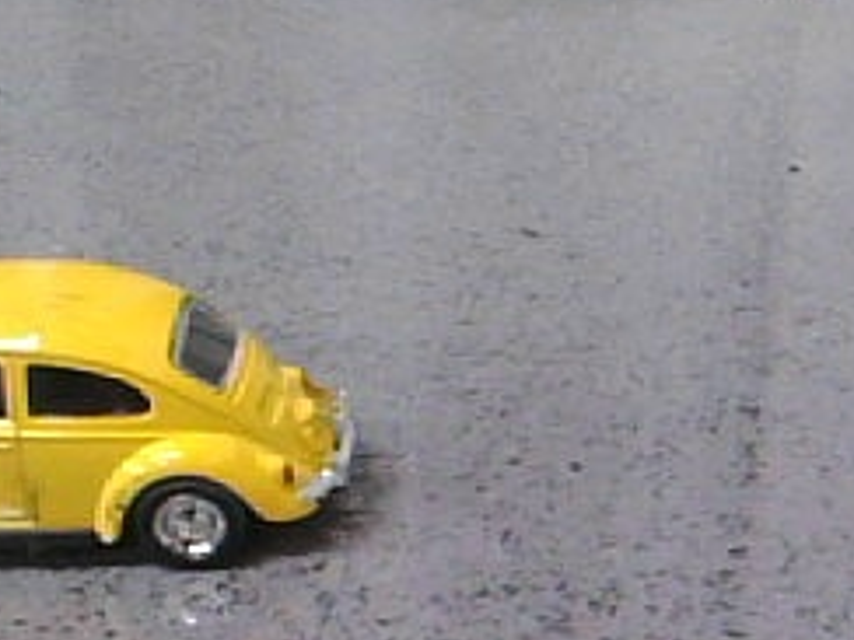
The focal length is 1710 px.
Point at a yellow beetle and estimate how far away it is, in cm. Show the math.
Pixel: (50, 393)
Endpoints: (5, 260), (7, 529)
Size in pixels = sqrt((7 - 5)**2 + (529 - 260)**2) = 269 px
Actual size ~ 4.6 cm
Distance = focal length * actual size / size in pixels = 1710 * 4.6 / 269 = 29.2 cm
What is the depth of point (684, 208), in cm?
44.2
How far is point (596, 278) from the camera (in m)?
0.40
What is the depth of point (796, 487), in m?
0.32
